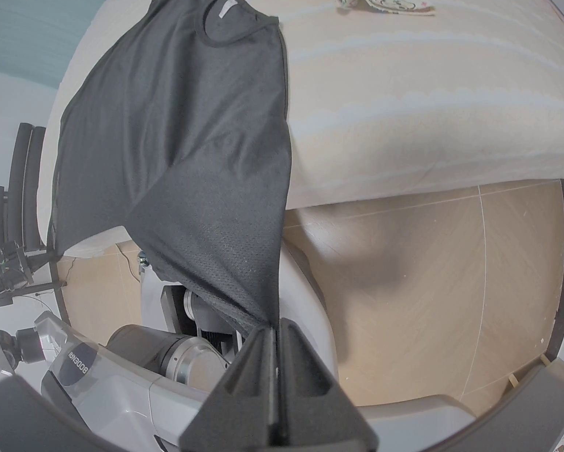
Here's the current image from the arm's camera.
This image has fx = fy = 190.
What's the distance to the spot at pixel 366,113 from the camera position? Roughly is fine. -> About 14 cm.
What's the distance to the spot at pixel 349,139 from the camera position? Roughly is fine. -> About 15 cm.
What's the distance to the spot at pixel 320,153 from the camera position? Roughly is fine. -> About 16 cm.
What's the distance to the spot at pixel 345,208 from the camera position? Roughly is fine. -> About 55 cm.
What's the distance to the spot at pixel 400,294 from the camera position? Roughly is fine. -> About 51 cm.
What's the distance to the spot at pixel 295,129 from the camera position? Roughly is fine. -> About 15 cm.
